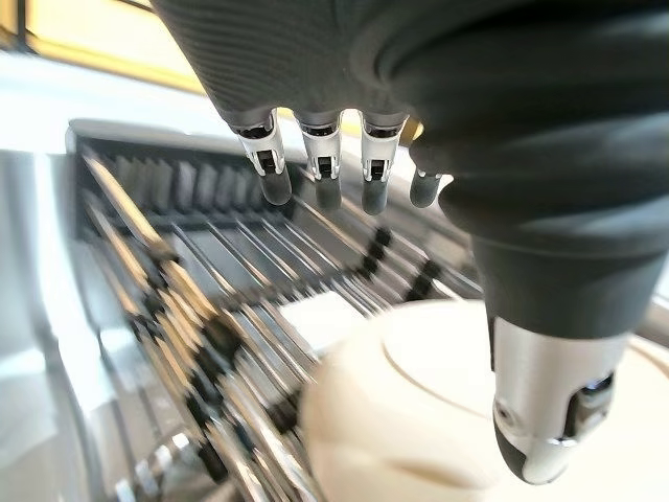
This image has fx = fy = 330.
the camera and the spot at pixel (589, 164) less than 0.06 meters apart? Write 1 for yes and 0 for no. 1
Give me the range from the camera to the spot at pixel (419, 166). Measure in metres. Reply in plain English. 0.069 meters or so.
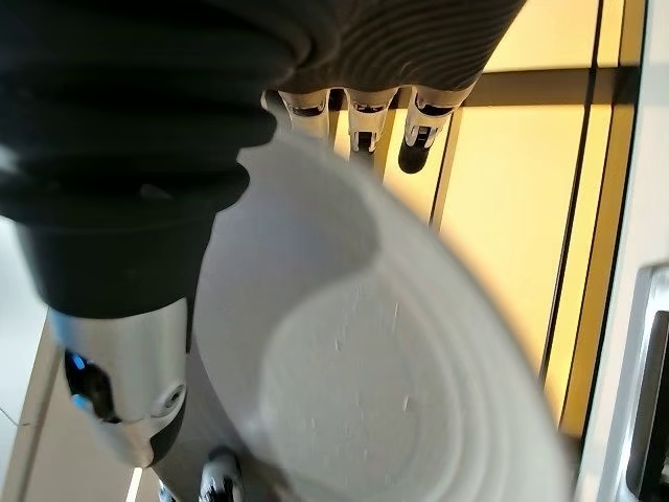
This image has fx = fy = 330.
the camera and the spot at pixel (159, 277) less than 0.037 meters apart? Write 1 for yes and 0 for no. 0
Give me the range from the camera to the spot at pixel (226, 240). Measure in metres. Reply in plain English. 0.137 meters or so.
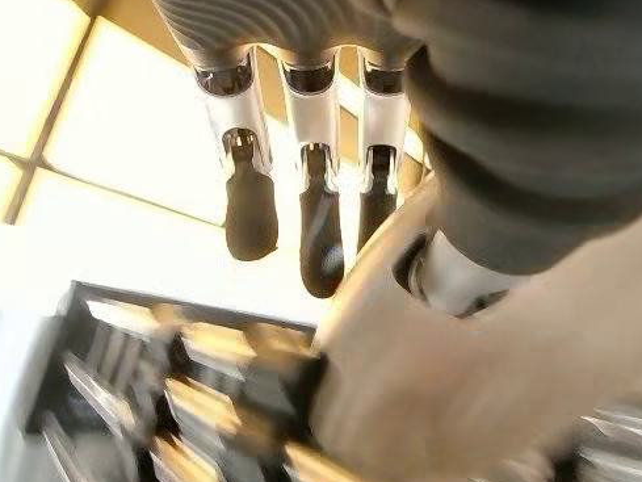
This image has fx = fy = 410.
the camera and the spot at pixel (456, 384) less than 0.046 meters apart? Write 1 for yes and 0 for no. 0
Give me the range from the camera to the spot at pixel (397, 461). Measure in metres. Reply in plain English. 0.105 meters or so.
